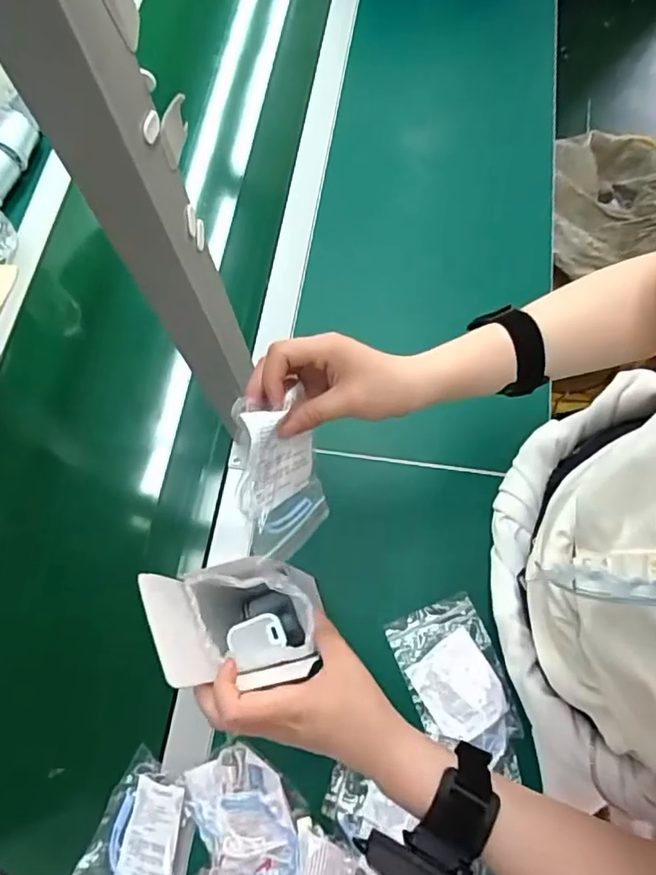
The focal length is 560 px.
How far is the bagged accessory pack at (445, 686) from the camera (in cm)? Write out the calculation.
Opposite edges: (442, 599), (517, 779)
True span ≈ 17.9 cm
Span in the image = sqrt((517 - 442)^2 + (779 - 599)^2) = 195 px
Distance from the camera = focal length * true span / span in the image = 560 * 17.9 / 195 = 51.4 cm
